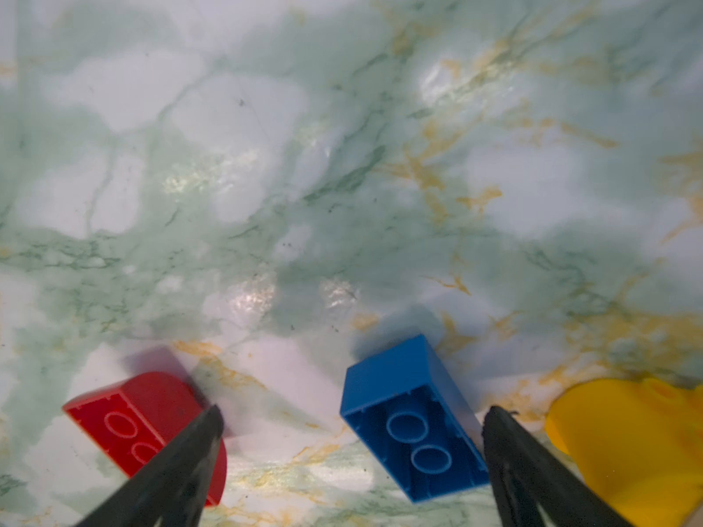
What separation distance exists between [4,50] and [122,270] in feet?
0.218

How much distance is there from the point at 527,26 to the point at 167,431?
6.37 inches

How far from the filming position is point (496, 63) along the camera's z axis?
0.071 m

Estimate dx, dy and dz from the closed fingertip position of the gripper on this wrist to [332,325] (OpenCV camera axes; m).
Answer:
(-0.005, -0.027, 0.013)

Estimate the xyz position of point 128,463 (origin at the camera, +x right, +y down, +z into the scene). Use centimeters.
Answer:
(-9.1, 7.6, 12.1)

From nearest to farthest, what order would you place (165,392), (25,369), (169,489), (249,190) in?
(169,489)
(249,190)
(165,392)
(25,369)

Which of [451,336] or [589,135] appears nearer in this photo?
[589,135]

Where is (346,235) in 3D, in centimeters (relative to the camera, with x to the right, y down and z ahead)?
(-0.1, -0.8, 9.3)

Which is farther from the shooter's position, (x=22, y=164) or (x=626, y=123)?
(x=22, y=164)

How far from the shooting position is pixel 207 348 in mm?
120

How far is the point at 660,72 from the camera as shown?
68mm

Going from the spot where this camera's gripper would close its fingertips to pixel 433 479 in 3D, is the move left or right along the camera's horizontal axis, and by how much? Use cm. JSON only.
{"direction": "right", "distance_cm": 3.2}

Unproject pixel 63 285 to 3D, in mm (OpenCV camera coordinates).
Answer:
(-114, 8, 115)

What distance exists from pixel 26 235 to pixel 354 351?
0.128m

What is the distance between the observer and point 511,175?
81 millimetres

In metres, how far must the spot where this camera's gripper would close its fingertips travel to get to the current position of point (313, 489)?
0.082

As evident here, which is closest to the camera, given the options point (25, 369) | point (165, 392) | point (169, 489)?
point (169, 489)

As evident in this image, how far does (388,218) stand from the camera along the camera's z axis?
3.53 inches

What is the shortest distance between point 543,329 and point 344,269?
68 mm

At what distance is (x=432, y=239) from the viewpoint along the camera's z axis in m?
0.091

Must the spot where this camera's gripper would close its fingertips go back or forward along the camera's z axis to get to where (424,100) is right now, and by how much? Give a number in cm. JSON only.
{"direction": "back", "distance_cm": 1.9}

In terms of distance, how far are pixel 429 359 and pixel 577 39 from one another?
8.7cm

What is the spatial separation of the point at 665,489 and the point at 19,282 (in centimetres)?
22.6

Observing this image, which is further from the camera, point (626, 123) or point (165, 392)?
point (165, 392)

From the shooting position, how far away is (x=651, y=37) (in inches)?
2.60

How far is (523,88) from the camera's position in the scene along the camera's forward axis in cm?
7.3

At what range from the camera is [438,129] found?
7.8 centimetres
